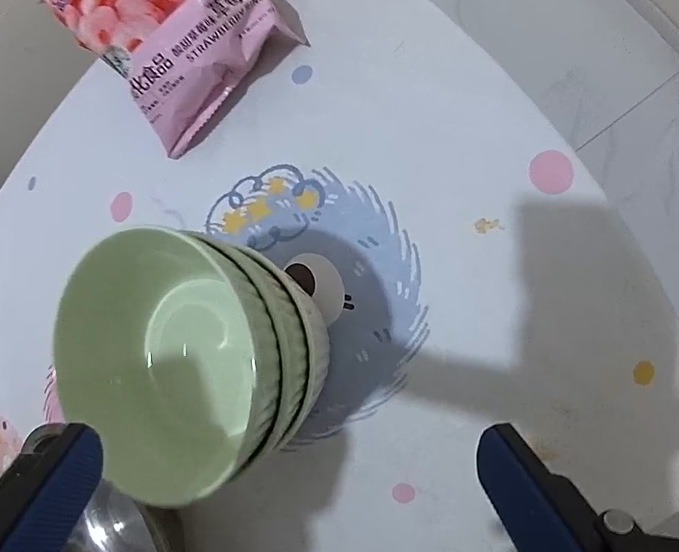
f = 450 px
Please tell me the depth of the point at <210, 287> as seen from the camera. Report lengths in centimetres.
20.7 centimetres.

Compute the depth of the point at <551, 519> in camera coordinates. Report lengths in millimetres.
71 millimetres.

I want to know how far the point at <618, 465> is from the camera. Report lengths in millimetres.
190 millimetres.

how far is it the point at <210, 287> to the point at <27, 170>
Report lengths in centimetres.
32.9 centimetres.

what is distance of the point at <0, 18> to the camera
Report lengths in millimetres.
593 millimetres.

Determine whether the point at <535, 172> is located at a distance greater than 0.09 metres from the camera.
Yes.

